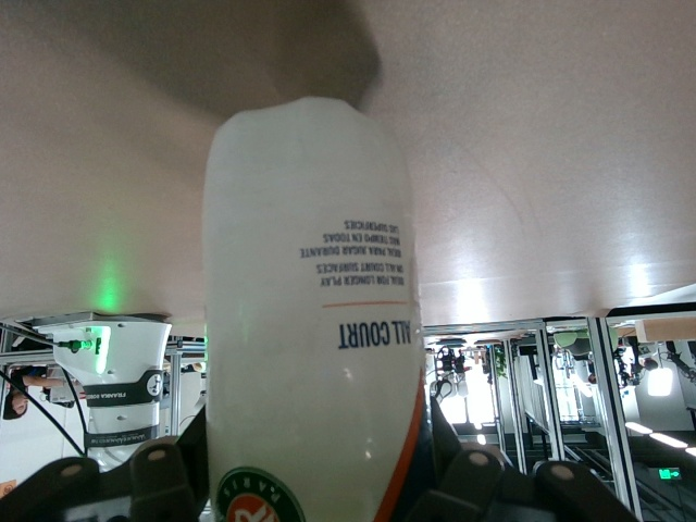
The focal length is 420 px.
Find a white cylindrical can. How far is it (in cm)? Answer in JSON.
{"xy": [318, 437], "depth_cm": 10.2}
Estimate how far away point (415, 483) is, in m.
0.109
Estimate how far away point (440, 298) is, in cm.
71.1
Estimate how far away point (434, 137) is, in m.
0.192
